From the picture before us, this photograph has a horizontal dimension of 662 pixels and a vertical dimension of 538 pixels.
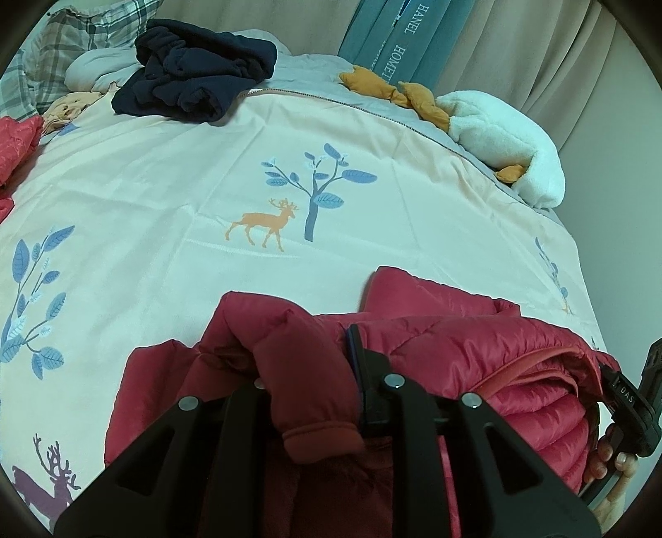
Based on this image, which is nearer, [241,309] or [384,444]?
[384,444]

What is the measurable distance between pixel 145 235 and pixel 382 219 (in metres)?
0.27

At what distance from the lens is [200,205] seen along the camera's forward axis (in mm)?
230

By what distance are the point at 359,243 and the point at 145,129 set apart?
379 mm

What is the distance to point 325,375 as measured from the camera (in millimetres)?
76

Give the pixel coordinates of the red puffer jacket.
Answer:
(455, 343)

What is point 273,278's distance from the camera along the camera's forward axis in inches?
8.21

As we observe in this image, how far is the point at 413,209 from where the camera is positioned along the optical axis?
35.8 centimetres

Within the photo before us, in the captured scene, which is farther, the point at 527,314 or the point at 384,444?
the point at 527,314

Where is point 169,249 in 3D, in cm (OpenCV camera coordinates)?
(-13.6, -1.6, 18.8)

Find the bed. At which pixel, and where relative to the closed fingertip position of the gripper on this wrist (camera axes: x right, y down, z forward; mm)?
[165, 186], offset (-180, -126, 100)

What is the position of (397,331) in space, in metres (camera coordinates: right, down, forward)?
(0.037, 0.034, 0.131)

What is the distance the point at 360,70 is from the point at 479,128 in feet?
1.26

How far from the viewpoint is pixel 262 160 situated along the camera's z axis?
316mm

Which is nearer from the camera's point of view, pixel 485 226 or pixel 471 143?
pixel 485 226

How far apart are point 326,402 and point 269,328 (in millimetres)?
39

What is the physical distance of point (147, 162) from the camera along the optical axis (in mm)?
245

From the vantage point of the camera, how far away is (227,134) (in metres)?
0.34

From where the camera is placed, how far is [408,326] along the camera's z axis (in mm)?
135
